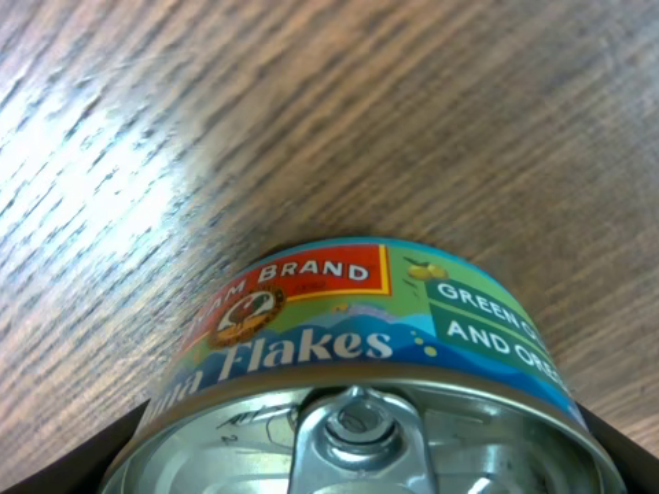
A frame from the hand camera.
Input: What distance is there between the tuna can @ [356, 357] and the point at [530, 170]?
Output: approx. 0.043 metres
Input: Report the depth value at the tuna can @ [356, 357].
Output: approx. 0.055 metres
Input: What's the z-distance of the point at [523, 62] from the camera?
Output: approx. 0.064 metres
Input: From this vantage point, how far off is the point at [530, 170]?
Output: approx. 0.070 metres
